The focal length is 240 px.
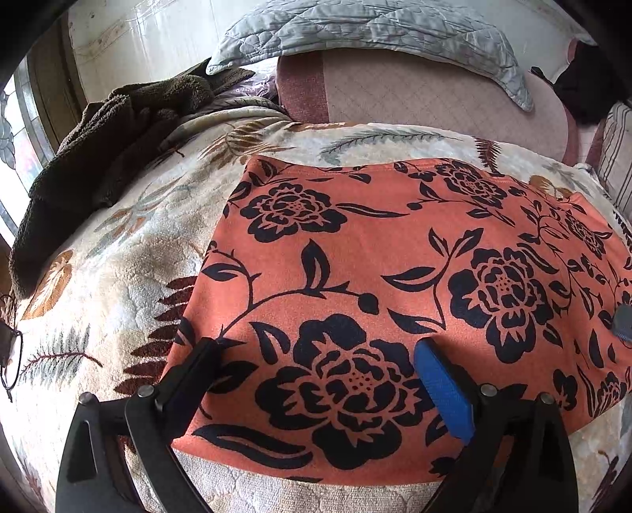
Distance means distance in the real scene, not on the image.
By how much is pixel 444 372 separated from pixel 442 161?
214mm

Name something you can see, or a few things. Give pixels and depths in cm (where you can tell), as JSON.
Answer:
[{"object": "cream leaf-patterned blanket", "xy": [118, 257], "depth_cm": 15.6}, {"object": "pink headboard cushion", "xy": [415, 91], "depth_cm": 32.9}, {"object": "grey quilted cover", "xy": [375, 28]}]

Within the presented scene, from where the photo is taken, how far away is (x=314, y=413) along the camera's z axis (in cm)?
8.6

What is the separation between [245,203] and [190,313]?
0.101 m

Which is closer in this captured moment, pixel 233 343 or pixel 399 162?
pixel 233 343

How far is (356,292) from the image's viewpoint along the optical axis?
0.120m

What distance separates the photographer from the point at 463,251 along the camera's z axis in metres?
0.127

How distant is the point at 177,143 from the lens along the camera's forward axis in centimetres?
34.0

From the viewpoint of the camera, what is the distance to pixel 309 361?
0.334 ft

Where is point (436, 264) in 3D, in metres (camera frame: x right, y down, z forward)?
(0.069, -0.004, 0.125)

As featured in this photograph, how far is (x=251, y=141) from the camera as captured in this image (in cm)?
32.3

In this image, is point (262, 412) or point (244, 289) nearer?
point (262, 412)

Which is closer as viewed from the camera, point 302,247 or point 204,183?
point 302,247

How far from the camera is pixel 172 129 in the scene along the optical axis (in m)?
0.343

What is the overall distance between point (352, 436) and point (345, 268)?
0.274 ft

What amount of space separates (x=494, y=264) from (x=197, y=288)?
6.95 inches

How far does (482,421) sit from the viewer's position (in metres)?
0.049

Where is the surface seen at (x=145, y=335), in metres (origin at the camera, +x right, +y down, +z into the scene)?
(-0.115, 0.044, 0.131)
